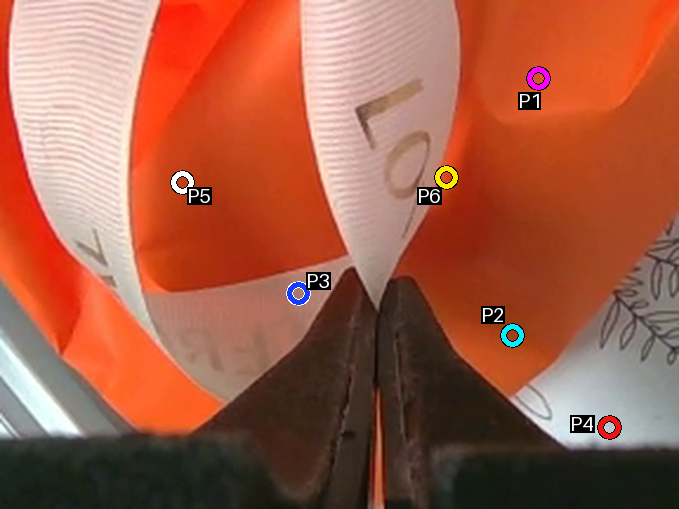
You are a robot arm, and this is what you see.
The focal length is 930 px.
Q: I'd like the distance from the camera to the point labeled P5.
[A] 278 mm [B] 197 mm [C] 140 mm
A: C
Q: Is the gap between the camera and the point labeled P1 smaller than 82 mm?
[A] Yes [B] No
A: B
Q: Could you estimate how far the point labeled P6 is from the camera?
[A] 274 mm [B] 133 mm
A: B
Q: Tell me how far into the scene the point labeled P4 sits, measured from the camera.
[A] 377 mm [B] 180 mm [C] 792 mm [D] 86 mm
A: B
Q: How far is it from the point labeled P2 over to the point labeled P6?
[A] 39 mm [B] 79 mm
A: A
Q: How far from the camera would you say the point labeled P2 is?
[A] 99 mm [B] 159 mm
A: B
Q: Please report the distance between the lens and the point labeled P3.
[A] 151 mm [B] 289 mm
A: A
